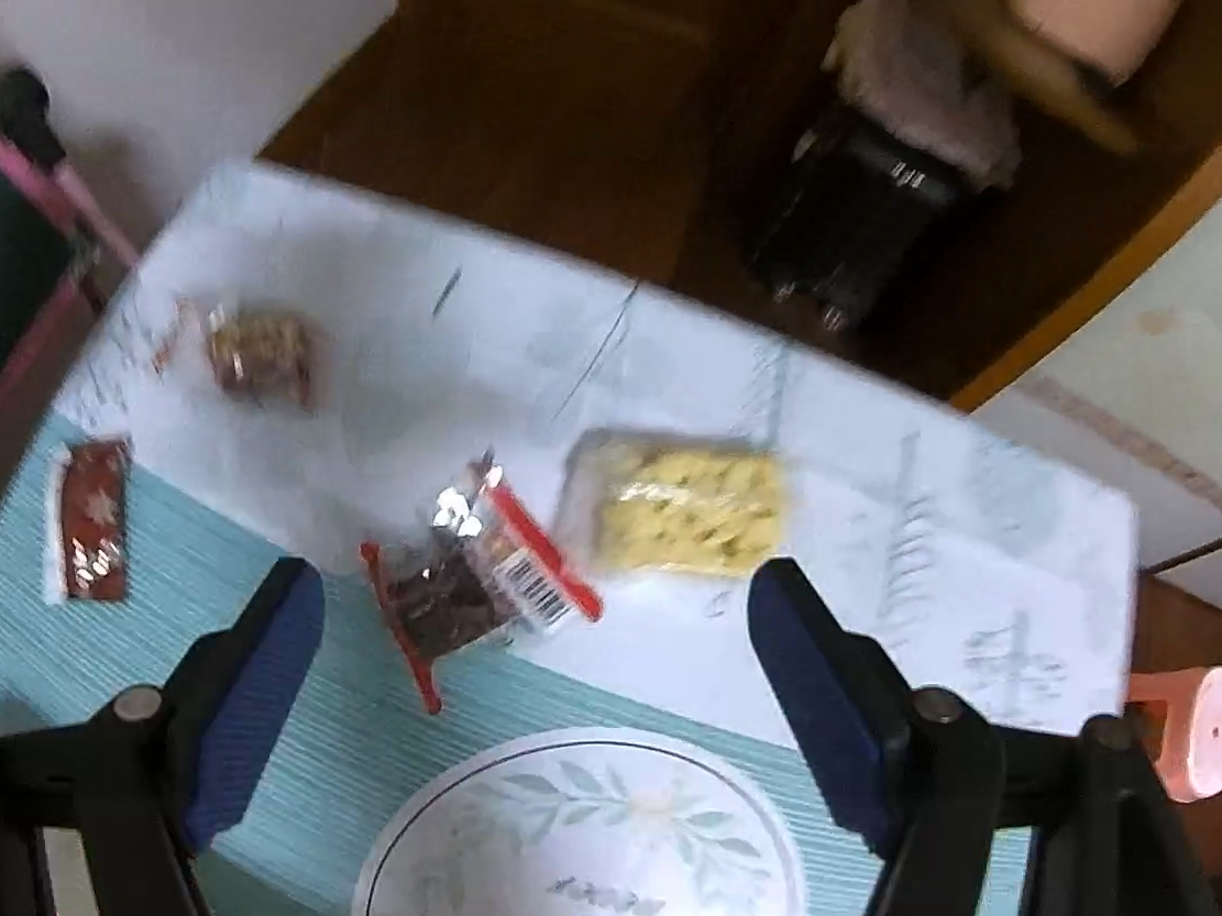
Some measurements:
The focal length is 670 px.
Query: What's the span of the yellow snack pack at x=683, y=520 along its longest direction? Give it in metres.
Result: 0.10
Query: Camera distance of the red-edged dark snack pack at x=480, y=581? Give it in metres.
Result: 0.28
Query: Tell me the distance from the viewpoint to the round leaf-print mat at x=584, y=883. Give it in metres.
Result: 0.23
